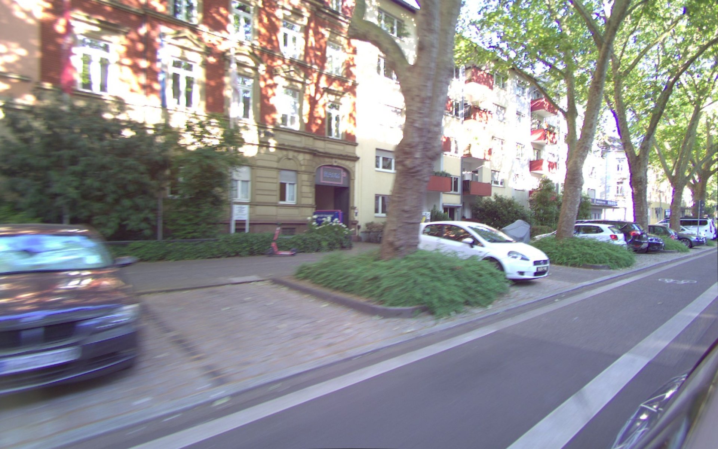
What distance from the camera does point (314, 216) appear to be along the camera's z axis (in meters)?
16.2

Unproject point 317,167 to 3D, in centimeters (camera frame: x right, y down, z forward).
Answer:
(-196, -271, 1998)

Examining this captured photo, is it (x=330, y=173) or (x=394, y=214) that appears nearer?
(x=394, y=214)

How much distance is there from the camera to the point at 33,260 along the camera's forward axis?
13.9ft

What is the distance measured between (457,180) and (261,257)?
19716 millimetres

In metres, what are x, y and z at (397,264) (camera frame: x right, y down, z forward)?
(0.81, 0.80, 6.94)

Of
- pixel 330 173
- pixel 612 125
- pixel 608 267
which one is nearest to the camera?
pixel 608 267

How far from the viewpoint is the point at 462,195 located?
28366 millimetres

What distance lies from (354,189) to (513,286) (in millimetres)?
13749

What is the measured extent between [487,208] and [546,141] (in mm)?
15933

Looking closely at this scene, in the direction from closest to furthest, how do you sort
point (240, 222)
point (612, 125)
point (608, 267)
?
point (608, 267) → point (240, 222) → point (612, 125)

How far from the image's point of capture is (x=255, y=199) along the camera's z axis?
56.5 ft

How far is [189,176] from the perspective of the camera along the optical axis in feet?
39.9

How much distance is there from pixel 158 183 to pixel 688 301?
14.0 metres

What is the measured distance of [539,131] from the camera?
1387 inches

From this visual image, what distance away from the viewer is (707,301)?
7.00 metres

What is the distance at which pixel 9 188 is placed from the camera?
34.9ft

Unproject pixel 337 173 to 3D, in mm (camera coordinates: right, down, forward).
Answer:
(-961, -2536, 20875)

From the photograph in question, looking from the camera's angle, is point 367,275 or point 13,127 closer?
point 367,275

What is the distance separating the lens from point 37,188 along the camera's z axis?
10.2 m

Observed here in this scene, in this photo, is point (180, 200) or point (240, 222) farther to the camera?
point (240, 222)

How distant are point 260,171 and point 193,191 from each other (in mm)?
4993

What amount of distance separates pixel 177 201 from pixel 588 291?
39.6ft
